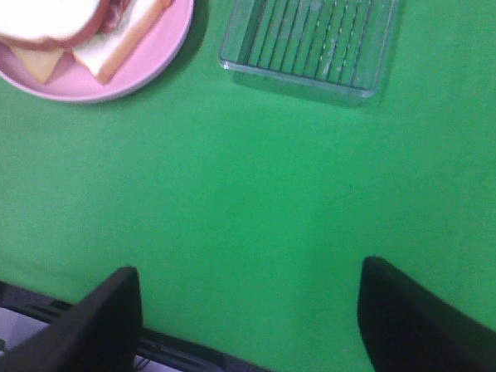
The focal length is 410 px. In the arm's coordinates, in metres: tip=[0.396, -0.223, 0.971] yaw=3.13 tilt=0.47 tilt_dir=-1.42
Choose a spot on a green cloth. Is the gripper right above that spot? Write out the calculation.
Green cloth: at (247, 199)
Where the gripper would land: (259, 249)
Error right in the image: about -0.010 m
Error up in the image: about 0.043 m
Image right, in the arm's axes = (cos(yaw), sin(yaw)) = (cos(3.13), sin(3.13)) = (-1.000, 0.012)
Image up, in the arm's axes = (-sin(yaw), cos(yaw)) = (-0.012, -1.000)
Move = error right * image right + error up * image up = -0.010 * (-1.000, 0.012) + 0.043 * (-0.012, -1.000) = (0.009, -0.043) m
Target = tip + move = (0.396, -0.223) + (0.009, -0.043) = (0.405, -0.266) m
Distance to move = sqrt(0.009^2 + (-0.043)^2) = 0.044 m
Lined up (within 0.02 m)? 0.044 >= 0.02, so no
